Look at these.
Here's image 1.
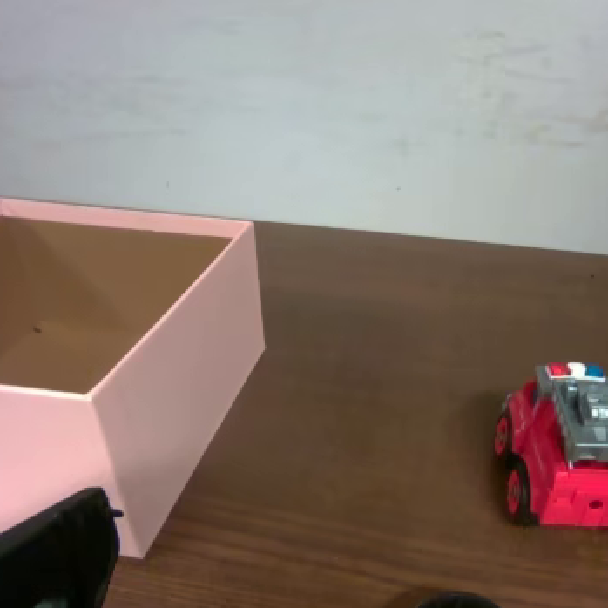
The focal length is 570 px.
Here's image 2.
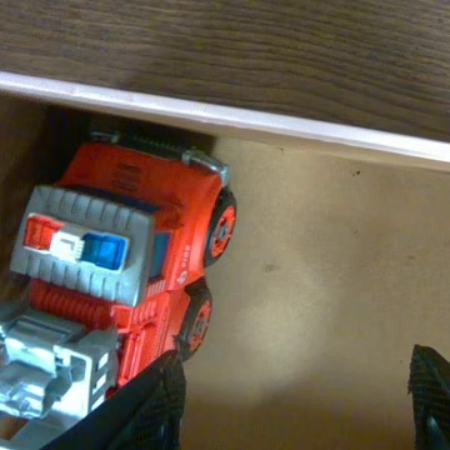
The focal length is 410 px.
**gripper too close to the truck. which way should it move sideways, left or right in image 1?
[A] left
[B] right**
[A]

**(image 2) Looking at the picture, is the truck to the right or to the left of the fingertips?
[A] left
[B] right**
[A]

